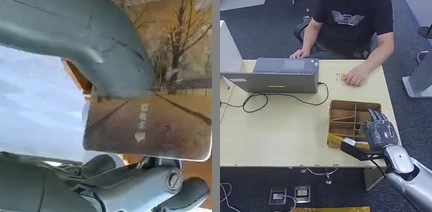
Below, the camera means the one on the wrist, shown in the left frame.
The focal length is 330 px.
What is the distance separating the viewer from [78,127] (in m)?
3.76

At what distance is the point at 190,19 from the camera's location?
0.405ft

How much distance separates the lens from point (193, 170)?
0.23 metres

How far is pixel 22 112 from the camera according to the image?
3.63 m

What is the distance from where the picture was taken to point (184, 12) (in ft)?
0.41

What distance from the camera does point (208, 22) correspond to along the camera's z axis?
11.8cm
